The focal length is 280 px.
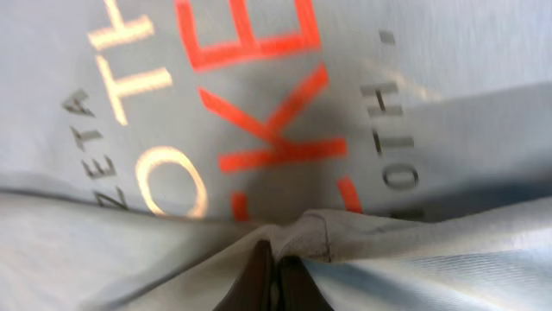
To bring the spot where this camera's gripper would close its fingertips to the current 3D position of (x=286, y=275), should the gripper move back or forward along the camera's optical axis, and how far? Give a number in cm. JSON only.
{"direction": "back", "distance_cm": 2.6}

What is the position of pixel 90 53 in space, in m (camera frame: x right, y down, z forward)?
(-0.078, -0.043, 0.116)

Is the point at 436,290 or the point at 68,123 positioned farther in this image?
the point at 68,123

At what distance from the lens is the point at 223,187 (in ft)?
0.37

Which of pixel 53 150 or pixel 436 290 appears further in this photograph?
pixel 53 150

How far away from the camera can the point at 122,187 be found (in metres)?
0.12

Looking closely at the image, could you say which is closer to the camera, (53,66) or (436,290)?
(436,290)

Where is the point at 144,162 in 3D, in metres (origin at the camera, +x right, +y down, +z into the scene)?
(-0.055, 0.003, 0.117)

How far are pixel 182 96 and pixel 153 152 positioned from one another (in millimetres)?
26

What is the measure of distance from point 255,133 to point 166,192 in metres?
0.05

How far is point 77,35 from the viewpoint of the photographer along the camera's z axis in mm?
117

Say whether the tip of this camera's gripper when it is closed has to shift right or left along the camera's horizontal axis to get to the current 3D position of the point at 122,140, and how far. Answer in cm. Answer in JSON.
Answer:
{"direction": "left", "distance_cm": 6.4}

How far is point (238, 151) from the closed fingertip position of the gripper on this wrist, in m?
0.04

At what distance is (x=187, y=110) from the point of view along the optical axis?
0.11 m

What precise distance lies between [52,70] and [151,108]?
5.1 cm

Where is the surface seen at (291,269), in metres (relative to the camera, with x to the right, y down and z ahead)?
(0.004, 0.029, 0.071)

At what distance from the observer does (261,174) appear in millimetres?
109

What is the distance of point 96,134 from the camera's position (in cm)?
11.9

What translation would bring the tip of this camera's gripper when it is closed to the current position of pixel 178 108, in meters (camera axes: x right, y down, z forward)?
(-0.038, -0.053, 0.016)

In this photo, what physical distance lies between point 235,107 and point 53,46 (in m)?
0.09

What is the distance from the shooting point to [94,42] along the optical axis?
0.12 metres

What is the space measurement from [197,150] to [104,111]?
0.148ft

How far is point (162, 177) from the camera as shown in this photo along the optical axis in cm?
11.7

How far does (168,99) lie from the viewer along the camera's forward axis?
0.367 feet

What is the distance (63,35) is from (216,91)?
0.238 ft
